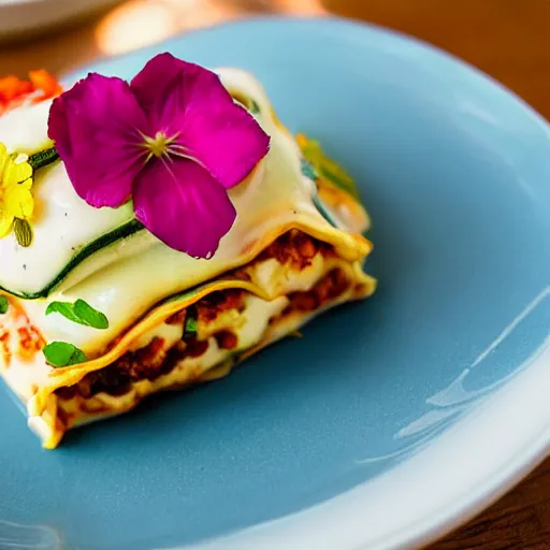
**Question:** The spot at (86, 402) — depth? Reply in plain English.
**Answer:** Close to 371 mm.

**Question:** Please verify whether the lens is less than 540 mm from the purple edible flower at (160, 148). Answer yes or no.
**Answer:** yes

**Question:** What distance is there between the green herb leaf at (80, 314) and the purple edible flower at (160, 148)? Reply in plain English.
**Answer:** That's roughly 49 mm.

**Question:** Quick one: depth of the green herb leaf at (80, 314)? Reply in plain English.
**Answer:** About 351 mm from the camera.

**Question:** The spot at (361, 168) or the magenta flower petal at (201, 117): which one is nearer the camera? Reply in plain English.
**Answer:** I'd say the magenta flower petal at (201, 117).

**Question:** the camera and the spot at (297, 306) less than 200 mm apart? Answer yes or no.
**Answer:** no

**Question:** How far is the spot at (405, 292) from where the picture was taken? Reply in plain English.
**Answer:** That's 398 mm.

